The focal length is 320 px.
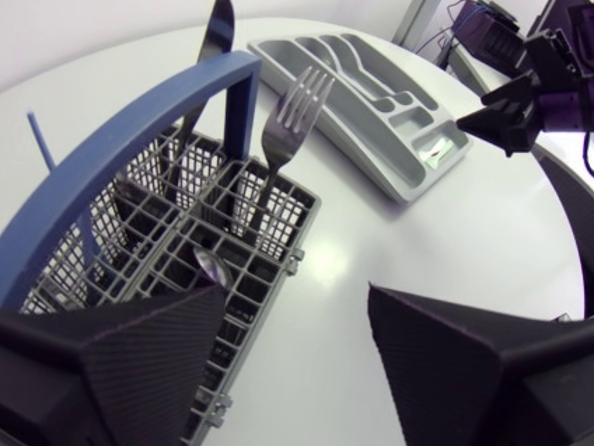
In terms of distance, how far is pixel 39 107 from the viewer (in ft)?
1.144

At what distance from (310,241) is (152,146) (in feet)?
0.651

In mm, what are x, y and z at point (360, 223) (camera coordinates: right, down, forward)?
(78, 1, 385)

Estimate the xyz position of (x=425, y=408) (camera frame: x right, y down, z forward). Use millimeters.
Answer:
(30, 45, 62)

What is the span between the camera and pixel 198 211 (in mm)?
200

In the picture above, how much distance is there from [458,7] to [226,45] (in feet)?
5.225

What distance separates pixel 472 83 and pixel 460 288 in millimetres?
994

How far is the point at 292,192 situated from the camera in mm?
225

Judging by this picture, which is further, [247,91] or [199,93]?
[247,91]

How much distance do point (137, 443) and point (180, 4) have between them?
707 millimetres

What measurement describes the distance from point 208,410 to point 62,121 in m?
0.433

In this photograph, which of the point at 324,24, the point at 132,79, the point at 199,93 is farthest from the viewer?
the point at 324,24

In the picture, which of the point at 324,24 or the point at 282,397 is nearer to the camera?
the point at 282,397

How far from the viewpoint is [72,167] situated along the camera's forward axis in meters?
0.080

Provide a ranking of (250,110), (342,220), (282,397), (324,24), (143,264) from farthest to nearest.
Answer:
(324,24), (342,220), (282,397), (250,110), (143,264)

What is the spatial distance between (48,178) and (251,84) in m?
0.123

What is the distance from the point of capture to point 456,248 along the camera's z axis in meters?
0.405

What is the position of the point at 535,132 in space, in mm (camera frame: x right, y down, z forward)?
(220, -81, 223)

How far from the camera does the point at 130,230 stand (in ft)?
0.583

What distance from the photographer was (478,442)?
0.042 metres

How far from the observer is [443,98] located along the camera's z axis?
2.183ft

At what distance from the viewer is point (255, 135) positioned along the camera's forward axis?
421 mm

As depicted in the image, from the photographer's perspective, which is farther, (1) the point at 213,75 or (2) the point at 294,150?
(2) the point at 294,150
